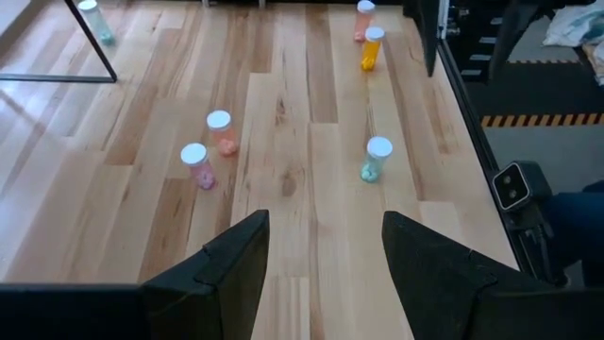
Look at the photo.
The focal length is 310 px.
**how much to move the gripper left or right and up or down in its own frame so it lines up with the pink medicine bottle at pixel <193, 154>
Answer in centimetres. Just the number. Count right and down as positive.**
(-12.6, 3.6)

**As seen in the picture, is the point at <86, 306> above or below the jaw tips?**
below

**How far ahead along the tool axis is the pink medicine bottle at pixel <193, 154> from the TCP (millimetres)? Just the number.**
210

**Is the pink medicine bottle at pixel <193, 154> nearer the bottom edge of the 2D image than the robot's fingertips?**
no

